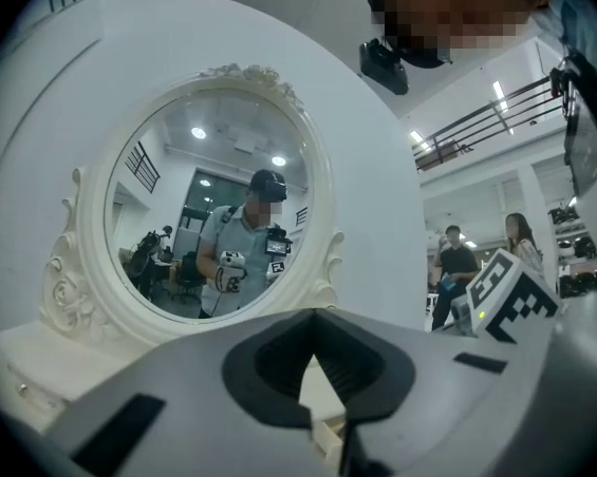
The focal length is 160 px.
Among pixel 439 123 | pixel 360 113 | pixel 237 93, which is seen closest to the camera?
pixel 237 93

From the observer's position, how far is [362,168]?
1.655 ft

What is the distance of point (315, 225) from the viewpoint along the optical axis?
13.85 inches

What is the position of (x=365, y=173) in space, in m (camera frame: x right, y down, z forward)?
(0.232, -0.229, 0.505)

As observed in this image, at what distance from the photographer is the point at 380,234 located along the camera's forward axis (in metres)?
0.493

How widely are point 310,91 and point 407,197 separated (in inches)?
24.45

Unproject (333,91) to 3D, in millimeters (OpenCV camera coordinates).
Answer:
(141, -644, 526)

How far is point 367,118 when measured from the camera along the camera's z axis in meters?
0.601

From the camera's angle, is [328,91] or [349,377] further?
[328,91]

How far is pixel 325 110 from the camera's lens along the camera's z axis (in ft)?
1.552

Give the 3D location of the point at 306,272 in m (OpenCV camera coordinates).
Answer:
(0.016, 0.068, 0.310)

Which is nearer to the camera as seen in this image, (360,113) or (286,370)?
(286,370)

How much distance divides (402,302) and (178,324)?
0.661 metres

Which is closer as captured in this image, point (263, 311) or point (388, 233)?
point (263, 311)

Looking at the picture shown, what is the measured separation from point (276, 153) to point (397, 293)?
60.6 centimetres

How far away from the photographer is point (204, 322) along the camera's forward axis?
25.0 cm

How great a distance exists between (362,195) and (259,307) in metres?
0.436

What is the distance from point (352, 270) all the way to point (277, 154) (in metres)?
0.369

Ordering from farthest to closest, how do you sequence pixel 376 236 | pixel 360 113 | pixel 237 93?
pixel 360 113 → pixel 376 236 → pixel 237 93

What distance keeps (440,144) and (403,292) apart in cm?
338.8

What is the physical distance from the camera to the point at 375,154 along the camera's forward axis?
0.565 metres

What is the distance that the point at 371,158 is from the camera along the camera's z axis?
54.3 centimetres

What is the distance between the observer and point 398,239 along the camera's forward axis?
54.4cm
